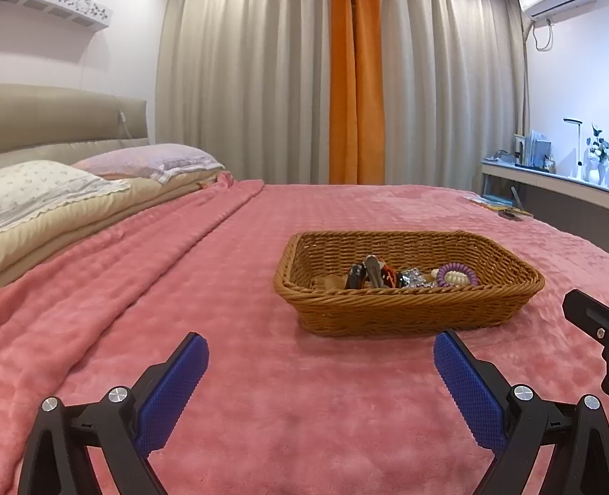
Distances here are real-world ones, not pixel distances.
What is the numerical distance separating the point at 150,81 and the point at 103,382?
2307 mm

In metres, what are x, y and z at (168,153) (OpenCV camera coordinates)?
(-0.506, -0.349, 0.926)

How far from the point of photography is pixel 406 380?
7.90 inches

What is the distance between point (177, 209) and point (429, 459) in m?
0.845

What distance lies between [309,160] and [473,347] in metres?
1.877

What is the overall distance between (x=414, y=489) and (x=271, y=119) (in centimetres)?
208.9

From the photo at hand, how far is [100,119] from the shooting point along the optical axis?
1043 millimetres

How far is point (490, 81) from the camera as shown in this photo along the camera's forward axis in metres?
1.677

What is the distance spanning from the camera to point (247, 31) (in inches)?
65.10

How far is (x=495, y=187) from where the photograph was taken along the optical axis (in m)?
1.947

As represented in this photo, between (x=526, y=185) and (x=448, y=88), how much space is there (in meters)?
1.024

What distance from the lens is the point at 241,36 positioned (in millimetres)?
1649

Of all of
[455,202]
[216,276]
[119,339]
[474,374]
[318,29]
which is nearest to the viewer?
[474,374]

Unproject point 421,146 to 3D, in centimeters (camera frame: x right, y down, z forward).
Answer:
(87.8, -77.4, 192.3)

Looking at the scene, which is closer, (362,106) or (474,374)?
(474,374)

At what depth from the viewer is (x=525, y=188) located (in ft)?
5.928

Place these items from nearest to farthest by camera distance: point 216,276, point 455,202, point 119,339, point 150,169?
1. point 119,339
2. point 216,276
3. point 150,169
4. point 455,202

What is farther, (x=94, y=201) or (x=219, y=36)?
(x=219, y=36)

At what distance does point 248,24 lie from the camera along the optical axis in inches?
64.22

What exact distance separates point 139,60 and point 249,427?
7.540 ft

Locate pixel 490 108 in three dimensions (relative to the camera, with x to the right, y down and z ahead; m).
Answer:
(1.503, -1.168, 1.753)

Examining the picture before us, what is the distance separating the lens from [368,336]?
264mm

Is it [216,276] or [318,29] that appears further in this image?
[318,29]
